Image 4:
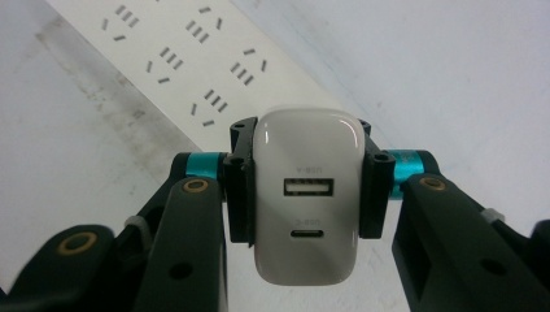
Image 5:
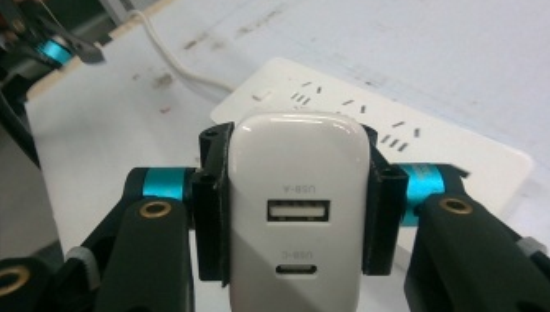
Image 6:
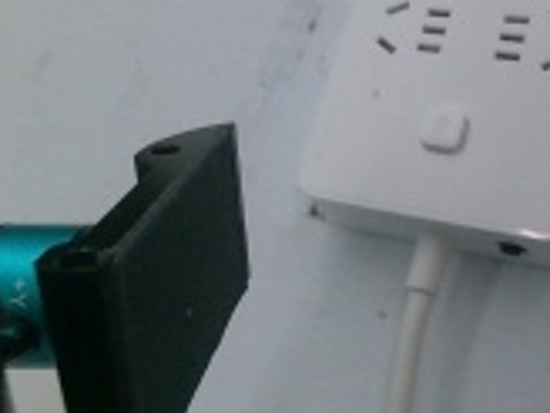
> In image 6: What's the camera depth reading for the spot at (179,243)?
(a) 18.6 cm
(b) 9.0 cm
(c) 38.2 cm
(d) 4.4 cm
b
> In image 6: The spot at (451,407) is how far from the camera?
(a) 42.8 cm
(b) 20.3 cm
b
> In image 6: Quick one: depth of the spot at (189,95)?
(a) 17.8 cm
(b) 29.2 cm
b
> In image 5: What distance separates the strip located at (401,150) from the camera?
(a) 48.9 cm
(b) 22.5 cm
b
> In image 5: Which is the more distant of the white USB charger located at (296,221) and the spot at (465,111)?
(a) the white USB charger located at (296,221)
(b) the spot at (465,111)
b
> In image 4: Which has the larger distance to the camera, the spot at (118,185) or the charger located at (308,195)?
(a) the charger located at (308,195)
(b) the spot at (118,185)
b
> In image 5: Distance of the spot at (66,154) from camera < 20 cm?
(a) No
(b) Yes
a
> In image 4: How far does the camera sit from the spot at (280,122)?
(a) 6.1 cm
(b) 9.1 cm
b
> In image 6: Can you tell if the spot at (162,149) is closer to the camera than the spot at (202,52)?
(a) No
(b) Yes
b
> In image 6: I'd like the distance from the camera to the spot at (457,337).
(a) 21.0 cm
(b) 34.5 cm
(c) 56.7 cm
a
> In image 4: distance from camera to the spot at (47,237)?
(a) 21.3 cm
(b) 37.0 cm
a
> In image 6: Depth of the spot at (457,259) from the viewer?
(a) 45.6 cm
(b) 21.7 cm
b
